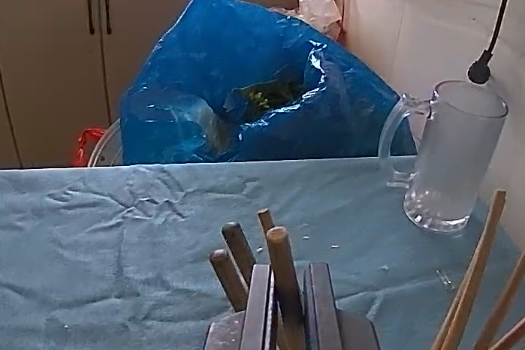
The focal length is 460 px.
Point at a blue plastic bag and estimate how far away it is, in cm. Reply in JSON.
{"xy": [213, 88], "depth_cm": 77.0}
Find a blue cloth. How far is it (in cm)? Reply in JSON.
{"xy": [13, 288], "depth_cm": 35.5}
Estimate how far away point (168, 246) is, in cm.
42.9
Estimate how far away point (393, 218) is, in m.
0.500
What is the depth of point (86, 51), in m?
1.315
